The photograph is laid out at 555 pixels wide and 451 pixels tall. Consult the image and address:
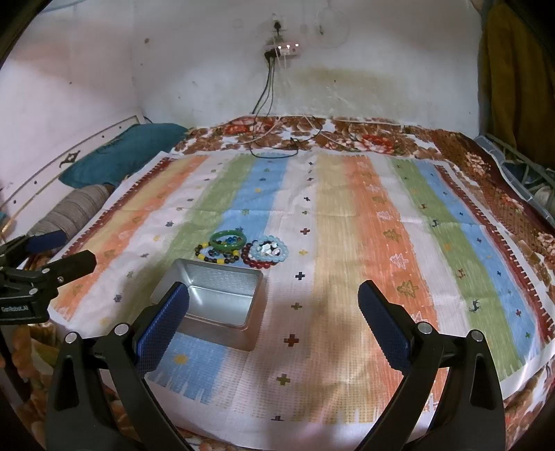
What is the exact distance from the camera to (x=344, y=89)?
2.793ft

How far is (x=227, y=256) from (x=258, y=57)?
993 mm

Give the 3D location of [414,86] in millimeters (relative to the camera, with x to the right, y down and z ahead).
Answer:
(698, -711, 740)

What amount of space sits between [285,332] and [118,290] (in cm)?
32.7

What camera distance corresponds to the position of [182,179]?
684 mm

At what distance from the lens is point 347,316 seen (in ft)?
0.907

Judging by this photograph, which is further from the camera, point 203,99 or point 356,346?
point 203,99

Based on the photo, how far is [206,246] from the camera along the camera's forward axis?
419mm

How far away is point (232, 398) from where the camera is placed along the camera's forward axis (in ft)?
0.611

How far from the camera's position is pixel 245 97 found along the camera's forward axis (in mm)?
967

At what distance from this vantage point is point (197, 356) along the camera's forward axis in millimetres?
236

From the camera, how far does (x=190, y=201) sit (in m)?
0.565

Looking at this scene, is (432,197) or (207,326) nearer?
(207,326)

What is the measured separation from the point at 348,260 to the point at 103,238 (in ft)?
2.036

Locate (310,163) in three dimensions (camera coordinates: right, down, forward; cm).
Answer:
(11.3, -21.0, 68.7)

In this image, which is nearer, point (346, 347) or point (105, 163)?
point (346, 347)

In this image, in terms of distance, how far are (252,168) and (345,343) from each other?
60.3 cm

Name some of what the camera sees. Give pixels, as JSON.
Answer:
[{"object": "dark red bead bracelet", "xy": [258, 263]}, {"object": "green bangle", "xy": [227, 240]}, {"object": "yellow-and-dark bead bracelet", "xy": [215, 258]}]
